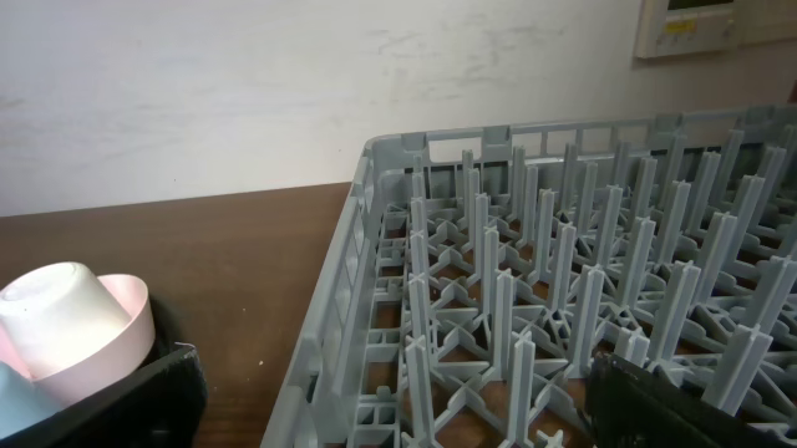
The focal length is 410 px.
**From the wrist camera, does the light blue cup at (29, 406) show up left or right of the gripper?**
Left.

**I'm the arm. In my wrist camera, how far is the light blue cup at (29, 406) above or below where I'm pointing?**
12.0 centimetres down.

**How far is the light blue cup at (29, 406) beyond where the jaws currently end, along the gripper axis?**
9.2 centimetres.

